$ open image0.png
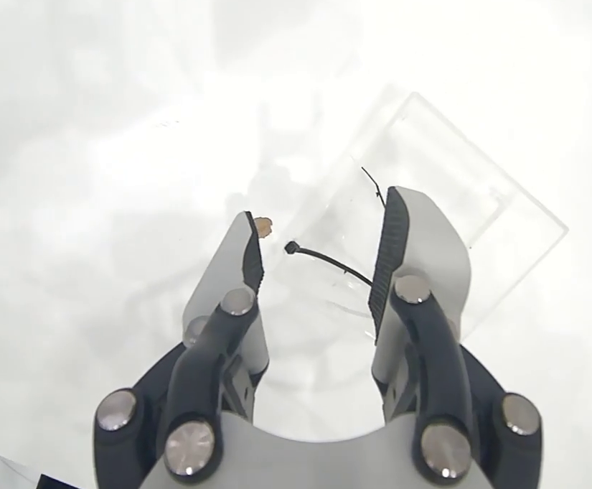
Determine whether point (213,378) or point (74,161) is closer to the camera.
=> point (213,378)
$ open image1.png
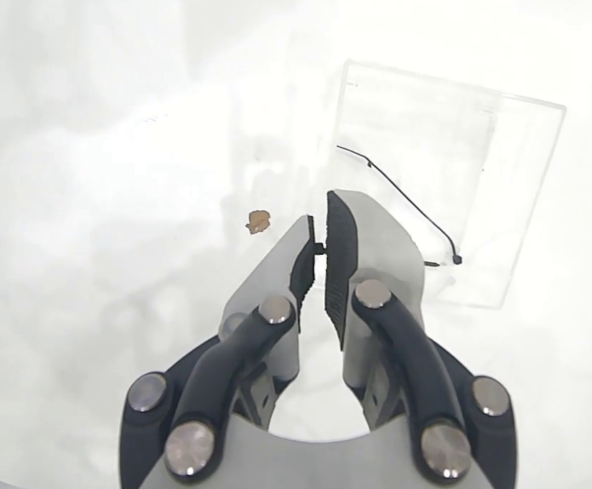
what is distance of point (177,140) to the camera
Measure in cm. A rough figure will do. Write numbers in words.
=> seventeen centimetres
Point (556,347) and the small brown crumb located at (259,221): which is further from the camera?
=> point (556,347)
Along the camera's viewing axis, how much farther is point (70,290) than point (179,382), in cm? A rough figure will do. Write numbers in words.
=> twelve centimetres
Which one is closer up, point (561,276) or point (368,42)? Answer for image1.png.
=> point (368,42)
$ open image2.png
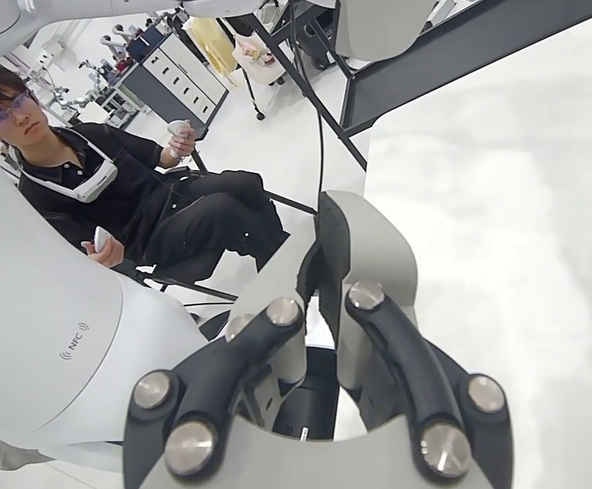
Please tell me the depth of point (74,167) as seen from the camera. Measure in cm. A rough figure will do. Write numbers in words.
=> ninety-one centimetres
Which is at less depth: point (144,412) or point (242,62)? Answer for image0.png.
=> point (144,412)
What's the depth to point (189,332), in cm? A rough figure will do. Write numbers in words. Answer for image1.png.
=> twenty-one centimetres
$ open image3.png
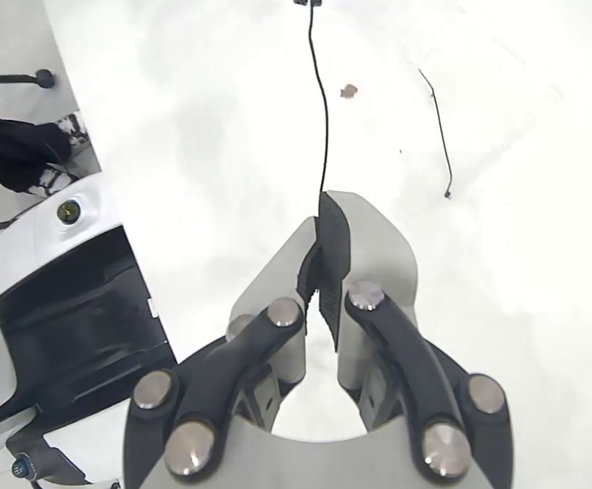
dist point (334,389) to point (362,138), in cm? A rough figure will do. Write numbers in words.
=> nineteen centimetres
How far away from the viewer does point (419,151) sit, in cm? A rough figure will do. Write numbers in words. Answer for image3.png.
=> twenty-five centimetres
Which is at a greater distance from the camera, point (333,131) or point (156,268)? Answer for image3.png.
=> point (156,268)
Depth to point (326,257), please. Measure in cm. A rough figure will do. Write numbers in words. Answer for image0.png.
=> twenty centimetres
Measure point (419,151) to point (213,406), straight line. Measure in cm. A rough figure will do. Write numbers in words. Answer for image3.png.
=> twenty-three centimetres
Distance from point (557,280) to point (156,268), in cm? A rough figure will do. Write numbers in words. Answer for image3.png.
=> thirty-one centimetres
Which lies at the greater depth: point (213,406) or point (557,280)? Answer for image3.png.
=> point (557,280)
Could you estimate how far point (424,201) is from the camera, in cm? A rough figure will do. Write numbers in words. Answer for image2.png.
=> forty centimetres
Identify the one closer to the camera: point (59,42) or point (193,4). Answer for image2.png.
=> point (193,4)
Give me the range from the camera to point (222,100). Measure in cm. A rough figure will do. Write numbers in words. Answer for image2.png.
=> two hundred seven centimetres
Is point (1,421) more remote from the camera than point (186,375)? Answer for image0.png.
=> yes
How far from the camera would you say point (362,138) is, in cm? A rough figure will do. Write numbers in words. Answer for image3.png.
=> twenty-six centimetres
